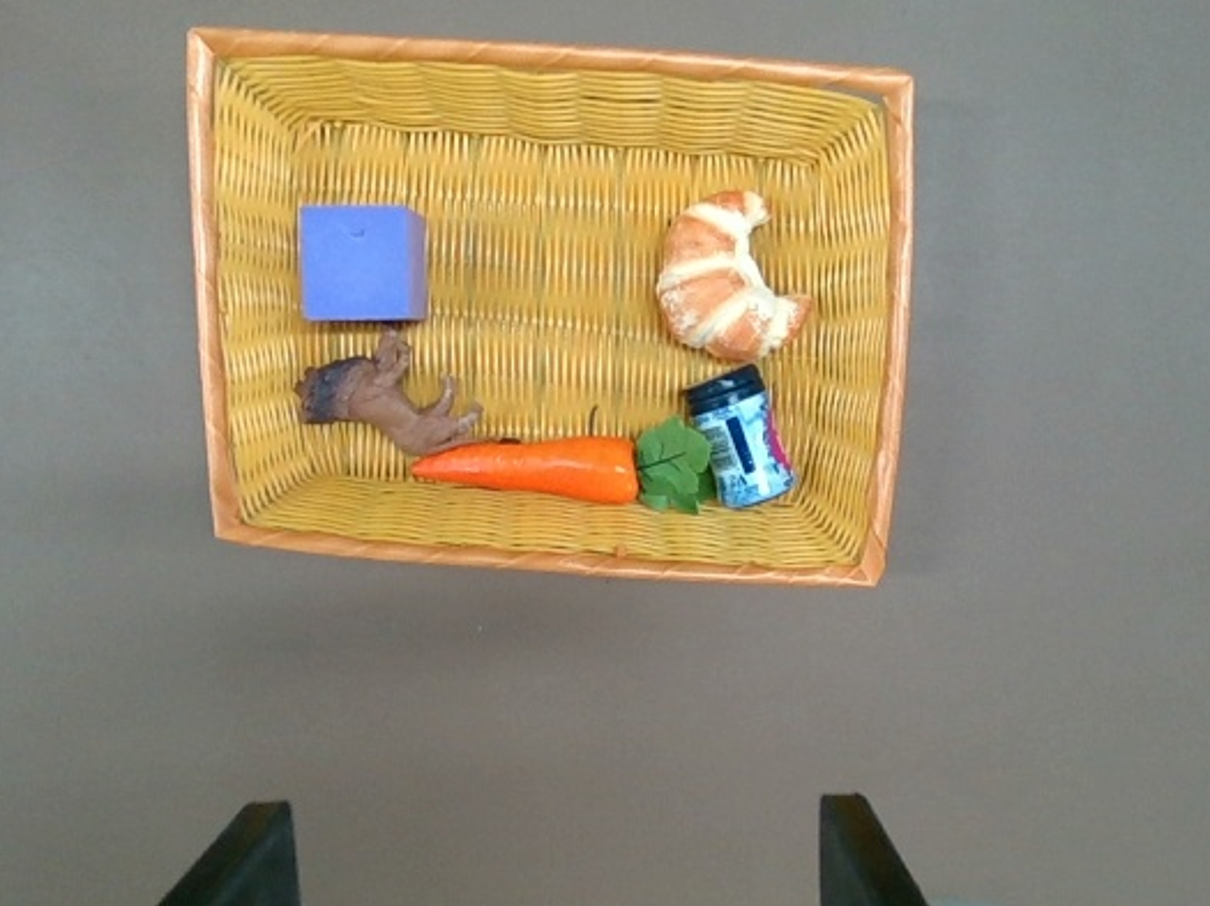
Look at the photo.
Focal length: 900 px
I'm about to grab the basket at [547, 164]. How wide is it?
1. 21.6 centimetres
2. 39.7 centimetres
2
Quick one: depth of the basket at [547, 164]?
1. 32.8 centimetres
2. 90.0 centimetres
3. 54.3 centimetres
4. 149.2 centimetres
3
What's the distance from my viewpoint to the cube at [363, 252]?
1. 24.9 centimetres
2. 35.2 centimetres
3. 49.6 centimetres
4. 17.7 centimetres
3
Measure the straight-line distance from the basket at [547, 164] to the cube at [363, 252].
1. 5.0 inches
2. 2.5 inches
1
